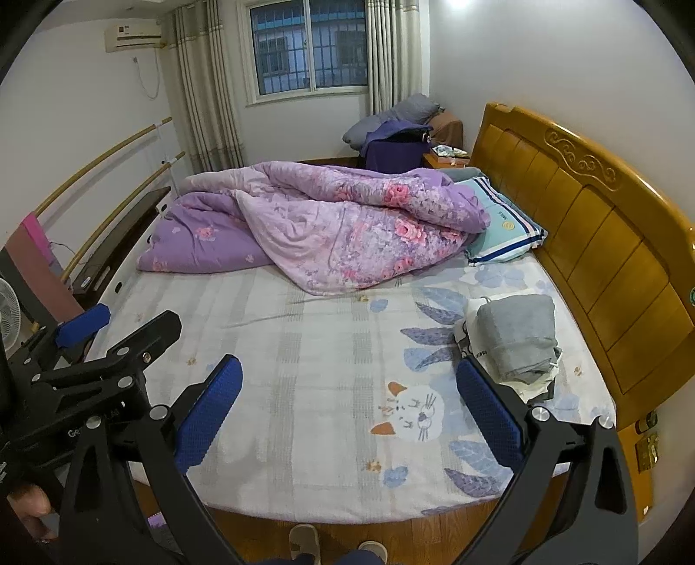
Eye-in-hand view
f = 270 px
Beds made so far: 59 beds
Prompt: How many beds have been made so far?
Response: 59 beds

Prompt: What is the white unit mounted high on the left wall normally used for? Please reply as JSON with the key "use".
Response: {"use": "cooling or heating the air in a room"}

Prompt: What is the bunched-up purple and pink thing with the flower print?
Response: A quilt or comforter

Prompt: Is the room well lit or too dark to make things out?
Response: Well lit

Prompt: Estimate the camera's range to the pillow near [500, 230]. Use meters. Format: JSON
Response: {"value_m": 1.023}

